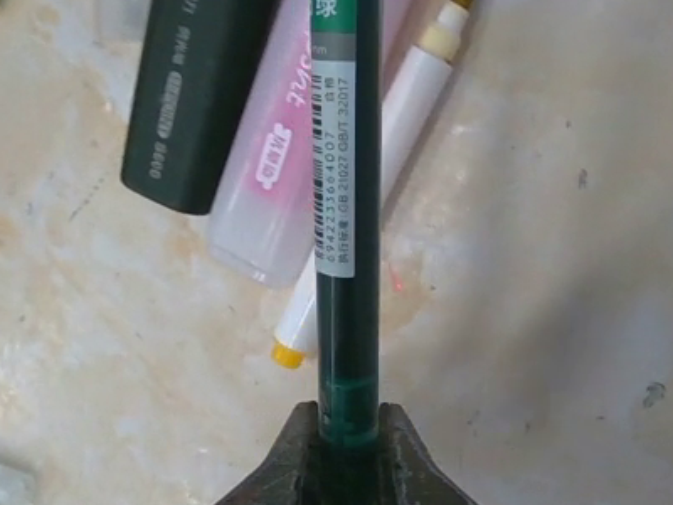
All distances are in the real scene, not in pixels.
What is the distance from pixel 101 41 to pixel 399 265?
3.51 inches

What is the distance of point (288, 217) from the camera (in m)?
0.150

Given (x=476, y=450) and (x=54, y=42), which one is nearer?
(x=476, y=450)

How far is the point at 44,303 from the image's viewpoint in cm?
19.8

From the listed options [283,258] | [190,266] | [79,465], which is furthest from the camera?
[79,465]

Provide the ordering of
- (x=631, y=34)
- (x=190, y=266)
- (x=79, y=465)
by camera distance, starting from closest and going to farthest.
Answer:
(x=631, y=34) < (x=190, y=266) < (x=79, y=465)

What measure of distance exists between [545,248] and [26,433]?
15.4 centimetres

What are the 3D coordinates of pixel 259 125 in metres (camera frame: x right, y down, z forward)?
(-0.015, -0.025, 0.149)

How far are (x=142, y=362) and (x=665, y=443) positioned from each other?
125 mm

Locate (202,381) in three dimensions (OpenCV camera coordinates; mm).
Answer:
(-33, 32, 181)

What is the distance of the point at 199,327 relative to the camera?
179 mm

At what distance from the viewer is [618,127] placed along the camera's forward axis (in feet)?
0.444

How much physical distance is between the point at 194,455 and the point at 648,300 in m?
0.116

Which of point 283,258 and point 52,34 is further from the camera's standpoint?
point 52,34

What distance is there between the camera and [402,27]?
145 mm

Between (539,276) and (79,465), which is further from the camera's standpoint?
(79,465)

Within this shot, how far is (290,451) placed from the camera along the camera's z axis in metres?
0.110

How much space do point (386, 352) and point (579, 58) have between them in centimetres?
7.2

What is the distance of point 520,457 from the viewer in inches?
5.92

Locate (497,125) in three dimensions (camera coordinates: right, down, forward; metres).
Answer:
(0.032, -0.025, 0.144)

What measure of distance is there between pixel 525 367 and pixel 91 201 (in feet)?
0.372

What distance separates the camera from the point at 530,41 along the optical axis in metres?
0.140

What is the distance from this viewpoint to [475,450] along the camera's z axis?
0.154m
